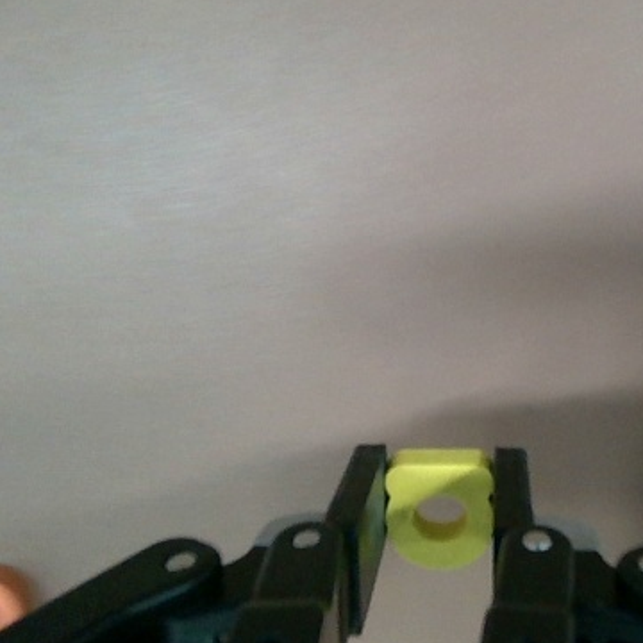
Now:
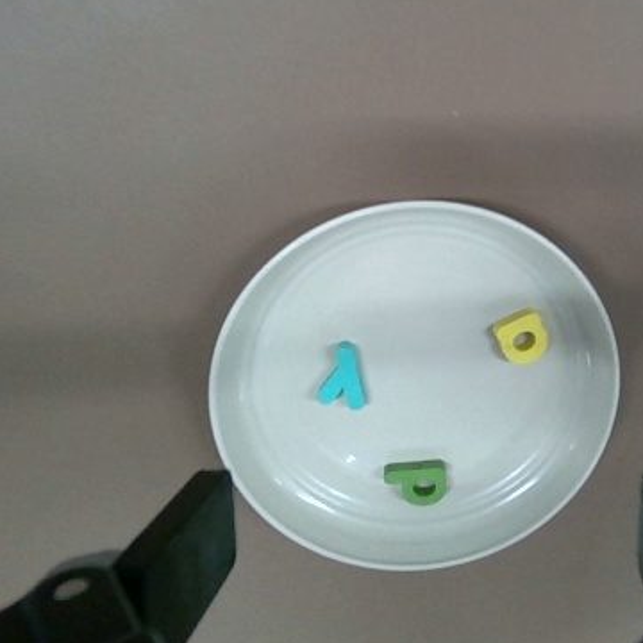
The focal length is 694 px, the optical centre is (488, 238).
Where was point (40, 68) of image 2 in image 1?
[403, 103]
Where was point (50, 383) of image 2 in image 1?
[455, 585]
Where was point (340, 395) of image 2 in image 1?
out of view
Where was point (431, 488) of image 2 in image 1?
out of view
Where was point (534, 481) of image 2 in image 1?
out of view
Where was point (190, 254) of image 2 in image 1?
[640, 341]
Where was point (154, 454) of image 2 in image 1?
out of view
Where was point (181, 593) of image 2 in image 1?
on the gripper
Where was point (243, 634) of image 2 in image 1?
out of view
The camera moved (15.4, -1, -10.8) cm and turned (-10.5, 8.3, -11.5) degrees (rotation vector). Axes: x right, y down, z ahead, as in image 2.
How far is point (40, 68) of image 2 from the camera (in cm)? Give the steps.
Same point in image 1: (403, 103)
Lens distortion: too large to triangulate
Estimated depth ≈ 29.8 cm
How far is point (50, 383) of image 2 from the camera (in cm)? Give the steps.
Same point in image 1: (455, 585)
Lens distortion: small
With the camera's turn undone = (455, 585) rotated by (10.5, -8.3, 11.5) degrees = (305, 422)
Disparity in x = 305 − 50 = 255 px
Pixels from centre = 305 − 488 = -183 px
Depth = (focal length × move right − pixels from centre × move ahead) ÷ disparity = (694 × 15.4 − (-183) × (-10.8)) ÷ 255 = (10687.6 − 1976.4) ÷ 255 = 8711.2 ÷ 255 = 34.2 cm
